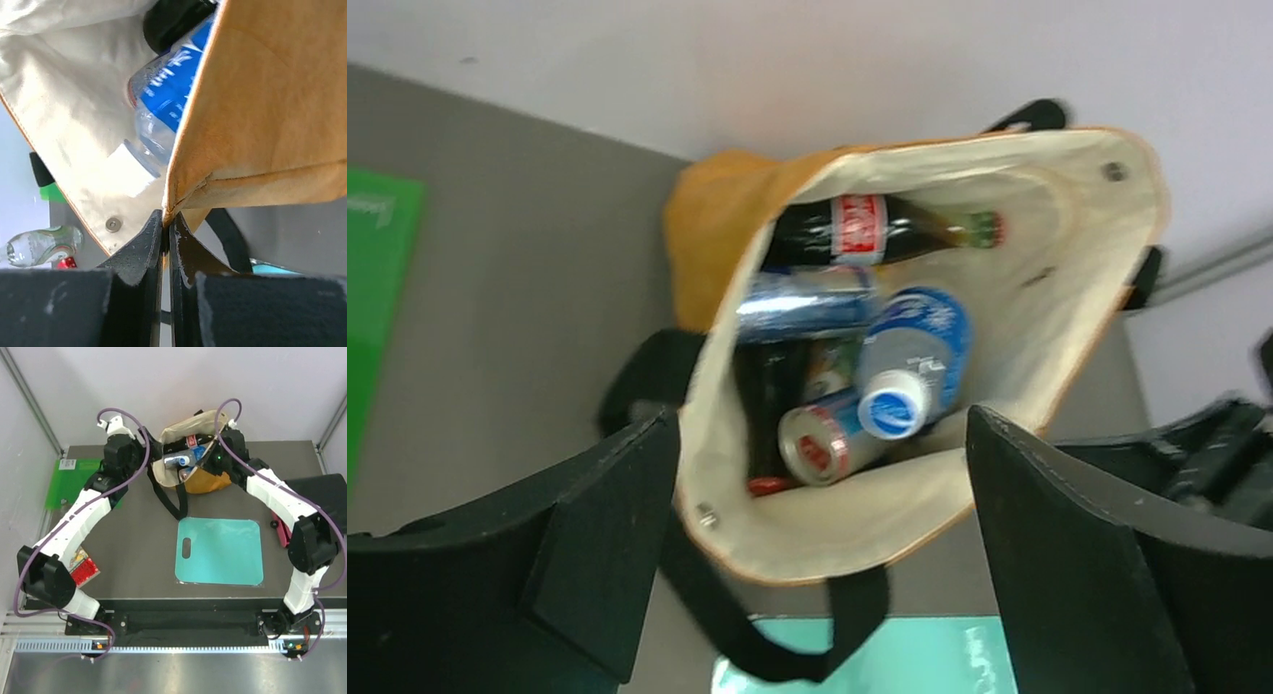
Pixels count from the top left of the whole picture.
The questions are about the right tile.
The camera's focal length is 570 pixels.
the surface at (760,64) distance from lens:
432 mm
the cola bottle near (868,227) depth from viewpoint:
417 mm
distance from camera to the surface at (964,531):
532 mm
